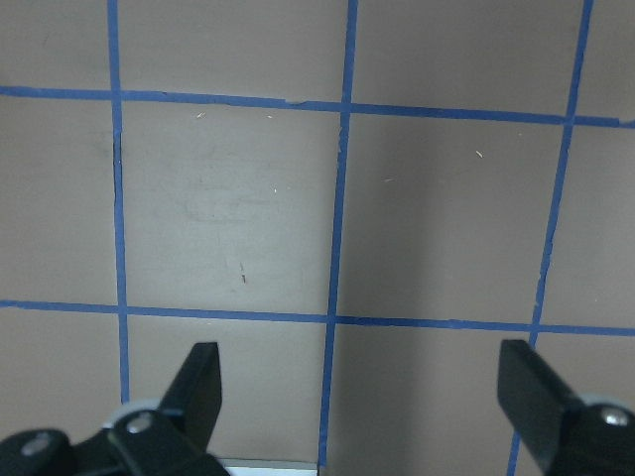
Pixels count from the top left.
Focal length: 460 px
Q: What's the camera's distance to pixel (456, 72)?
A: 48.3cm.
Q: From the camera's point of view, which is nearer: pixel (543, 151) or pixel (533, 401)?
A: Pixel (533, 401).
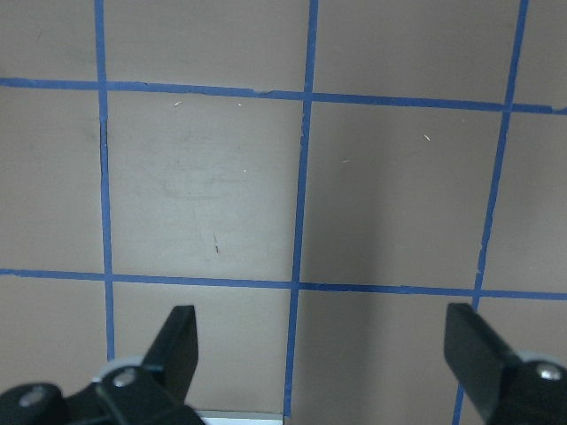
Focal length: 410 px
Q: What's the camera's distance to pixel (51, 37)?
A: 46.9cm.
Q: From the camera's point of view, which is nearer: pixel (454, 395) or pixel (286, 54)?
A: Pixel (286, 54).
